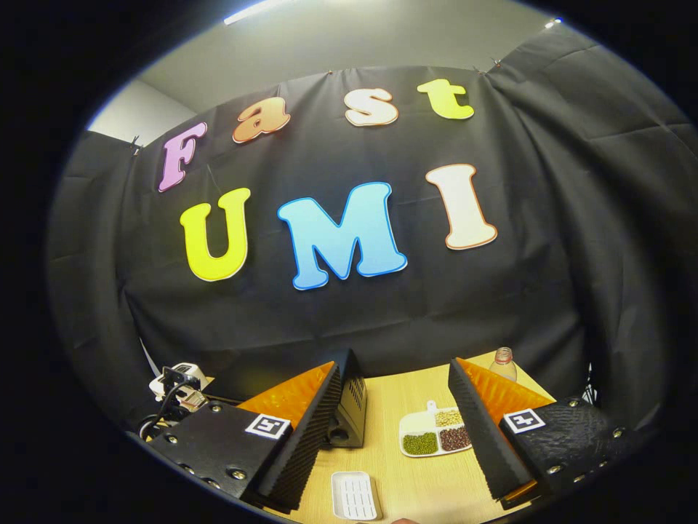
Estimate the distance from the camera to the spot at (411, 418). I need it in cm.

approx. 37.0 cm

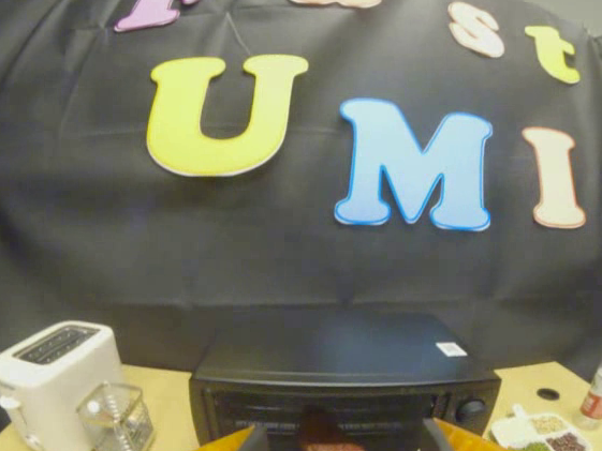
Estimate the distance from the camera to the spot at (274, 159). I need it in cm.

approx. 68.2 cm

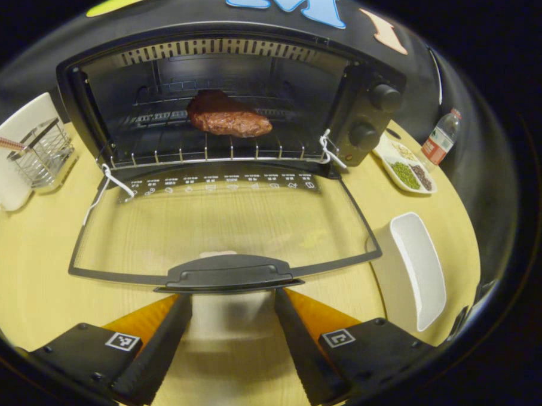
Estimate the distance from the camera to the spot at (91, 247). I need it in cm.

approx. 13.1 cm

